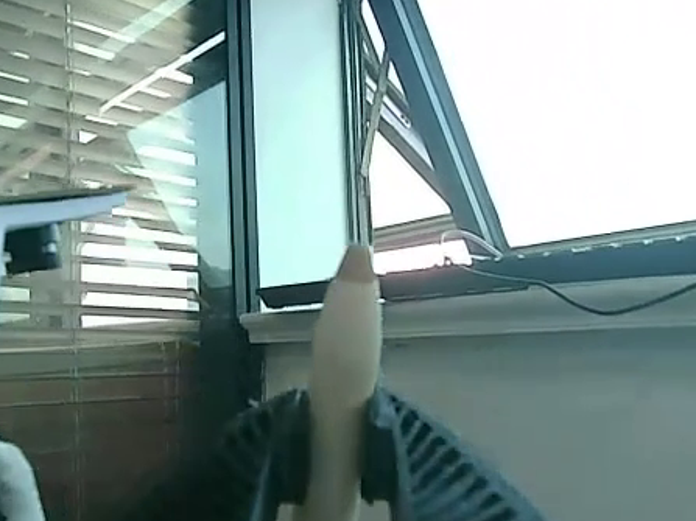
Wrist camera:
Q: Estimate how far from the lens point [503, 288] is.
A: roughly 452 mm
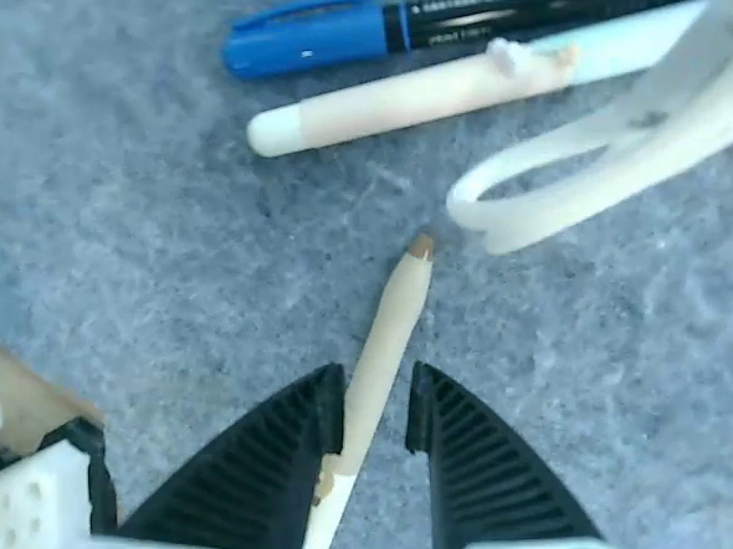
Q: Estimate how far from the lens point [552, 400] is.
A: roughly 146 mm
